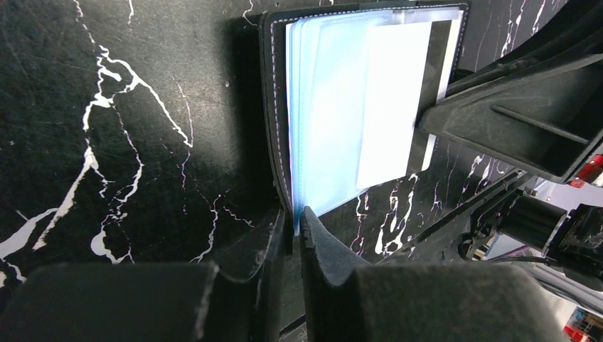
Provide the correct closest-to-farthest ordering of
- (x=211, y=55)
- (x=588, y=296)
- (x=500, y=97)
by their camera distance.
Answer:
1. (x=211, y=55)
2. (x=500, y=97)
3. (x=588, y=296)

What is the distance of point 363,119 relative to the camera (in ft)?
0.472

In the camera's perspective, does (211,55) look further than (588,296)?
No

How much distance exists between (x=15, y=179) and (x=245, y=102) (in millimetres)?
76

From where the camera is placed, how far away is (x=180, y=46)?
100mm

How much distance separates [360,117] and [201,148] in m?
0.072

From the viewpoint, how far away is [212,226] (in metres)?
0.136

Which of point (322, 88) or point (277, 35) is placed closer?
point (277, 35)

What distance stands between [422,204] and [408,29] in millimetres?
166

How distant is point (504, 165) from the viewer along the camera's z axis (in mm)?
368

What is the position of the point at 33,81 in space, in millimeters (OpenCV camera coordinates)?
(-70, -25, 81)

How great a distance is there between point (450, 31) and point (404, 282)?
0.511ft

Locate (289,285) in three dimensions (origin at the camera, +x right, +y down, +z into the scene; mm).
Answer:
(-4, 68, 188)

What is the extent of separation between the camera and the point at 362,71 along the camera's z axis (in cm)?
13.0

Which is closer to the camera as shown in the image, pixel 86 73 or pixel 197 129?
pixel 86 73

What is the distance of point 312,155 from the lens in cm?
13.3

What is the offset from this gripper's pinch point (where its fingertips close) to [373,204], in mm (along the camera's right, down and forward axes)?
(56, 3, 63)

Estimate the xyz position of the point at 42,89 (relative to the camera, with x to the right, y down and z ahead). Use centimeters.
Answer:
(-6.9, -2.3, 8.3)

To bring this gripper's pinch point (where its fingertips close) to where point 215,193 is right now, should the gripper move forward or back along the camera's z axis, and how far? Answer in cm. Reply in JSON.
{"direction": "back", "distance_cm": 1.9}

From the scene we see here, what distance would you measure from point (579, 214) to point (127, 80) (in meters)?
0.490

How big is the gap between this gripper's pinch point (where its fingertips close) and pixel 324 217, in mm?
40

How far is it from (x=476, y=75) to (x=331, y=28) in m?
0.107

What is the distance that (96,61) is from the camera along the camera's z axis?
0.088 meters

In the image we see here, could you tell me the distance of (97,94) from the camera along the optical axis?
91 mm

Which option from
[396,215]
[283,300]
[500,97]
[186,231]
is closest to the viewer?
[186,231]

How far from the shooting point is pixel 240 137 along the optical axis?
12.7cm

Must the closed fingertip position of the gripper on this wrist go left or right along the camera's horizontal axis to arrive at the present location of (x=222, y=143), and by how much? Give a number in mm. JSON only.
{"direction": "left", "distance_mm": 27}
